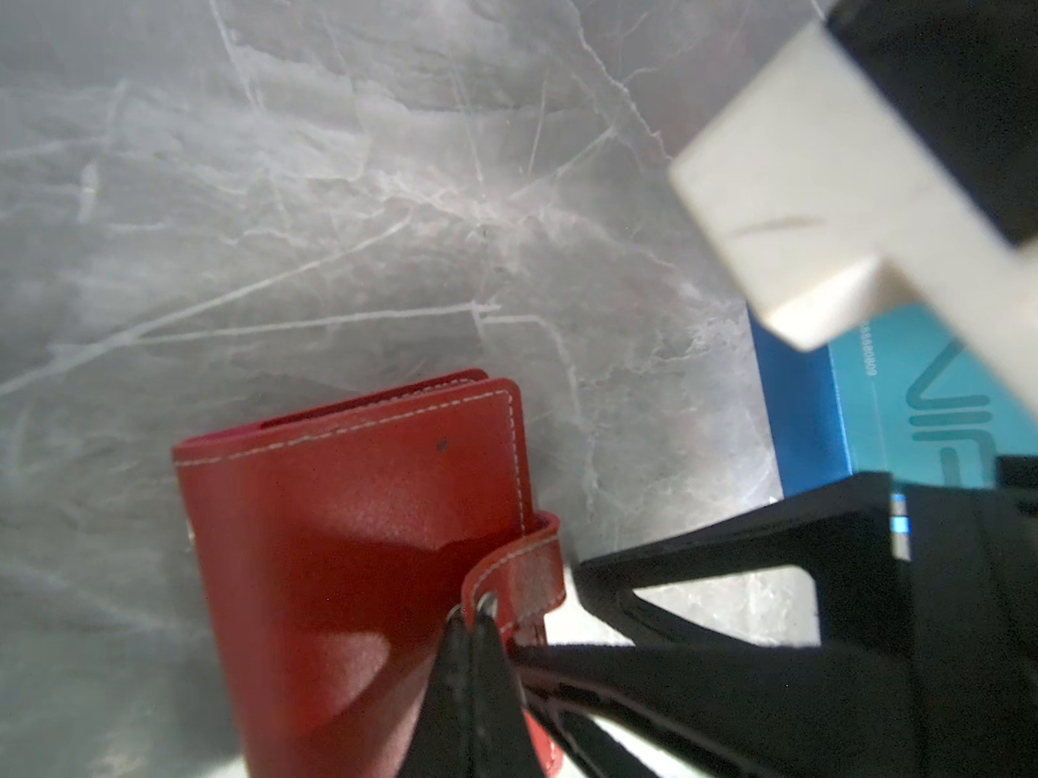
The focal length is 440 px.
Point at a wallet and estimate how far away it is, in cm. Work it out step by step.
Pixel: (362, 514)
Opposite edges: (213, 627), (558, 542)
Apparent size = sqrt((558 - 213)^2 + (627 - 542)^2) = 355 px
Physical size: about 7.2 cm
Depth = focal length * physical size / apparent size = 440 * 7.2 / 355 = 8.9 cm
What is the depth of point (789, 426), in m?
0.169
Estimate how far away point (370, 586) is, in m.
0.084
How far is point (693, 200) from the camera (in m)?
0.060
